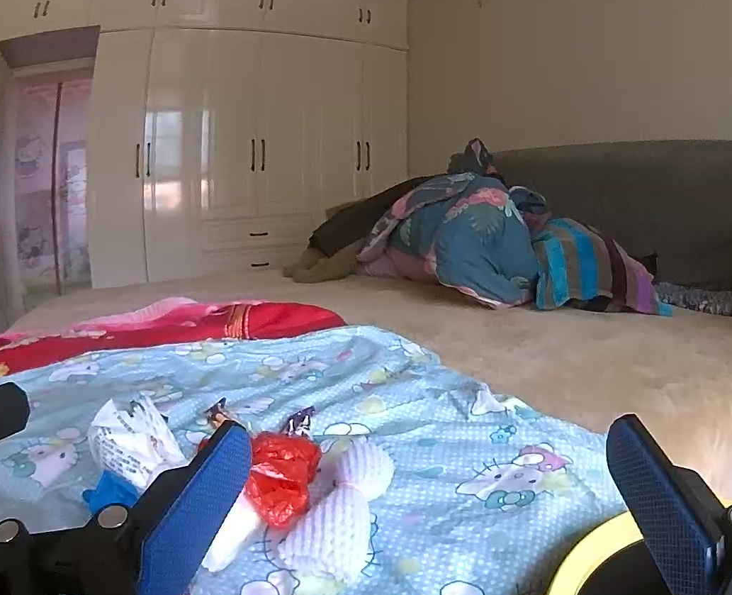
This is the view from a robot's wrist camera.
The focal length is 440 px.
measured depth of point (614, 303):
1.050 metres
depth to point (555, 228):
1.283 metres
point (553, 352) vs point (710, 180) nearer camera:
point (553, 352)
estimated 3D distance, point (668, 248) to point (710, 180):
0.313 metres
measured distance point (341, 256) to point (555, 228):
0.849 metres
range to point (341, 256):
1.766 metres
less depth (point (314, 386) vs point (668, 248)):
point (314, 386)
